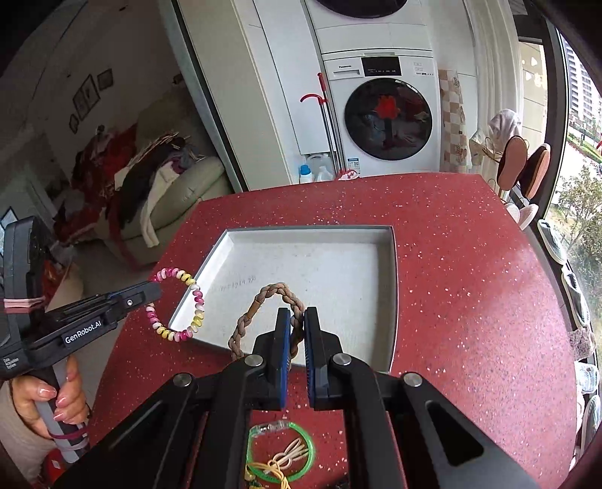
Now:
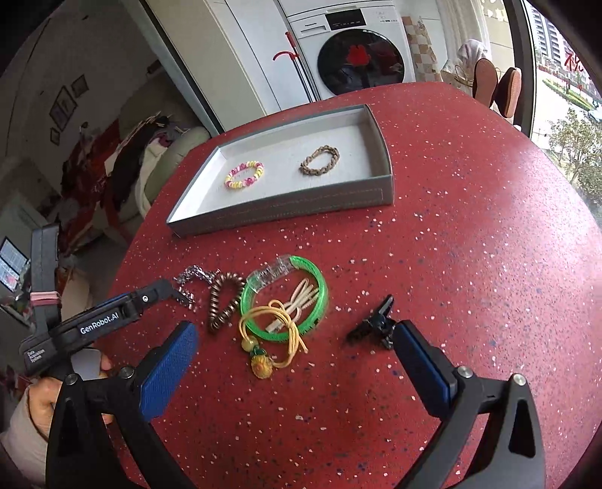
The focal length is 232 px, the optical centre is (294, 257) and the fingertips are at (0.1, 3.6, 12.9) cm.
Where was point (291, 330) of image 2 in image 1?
[282, 482]
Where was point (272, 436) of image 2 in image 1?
out of view
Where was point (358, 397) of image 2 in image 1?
out of view
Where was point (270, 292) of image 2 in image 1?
[268, 439]
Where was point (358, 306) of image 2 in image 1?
[336, 468]
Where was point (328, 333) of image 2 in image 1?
[309, 481]
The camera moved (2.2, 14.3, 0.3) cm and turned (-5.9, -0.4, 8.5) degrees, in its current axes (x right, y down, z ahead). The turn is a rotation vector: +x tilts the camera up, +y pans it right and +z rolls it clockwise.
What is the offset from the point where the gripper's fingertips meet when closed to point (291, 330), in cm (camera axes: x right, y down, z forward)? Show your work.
Match in image 1: (282, 482)
Lens distortion: too large to triangulate
Depth by eye ≈ 15.4 cm
Right of the camera ≈ -0.2 cm
Down from the camera ≈ 5.1 cm
Offset = (right, down, depth) − fingertips = (-0.2, 5.1, 15.4) − (0.1, 3.6, 12.9) = (-0.3, 1.5, 2.5) cm
Between the fingers? no
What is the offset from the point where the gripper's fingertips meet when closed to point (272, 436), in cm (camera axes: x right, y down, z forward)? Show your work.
Match in image 1: out of view, so can't triangulate
Depth by eye ≈ 13.0 cm
Right of the camera ≈ -1.6 cm
Down from the camera ≈ 12.9 cm
Offset = (right, down, depth) − fingertips = (-1.6, 12.9, 13.0) − (0.1, 3.6, 12.9) = (-1.7, 9.3, 0.1) cm
Between the fingers? no
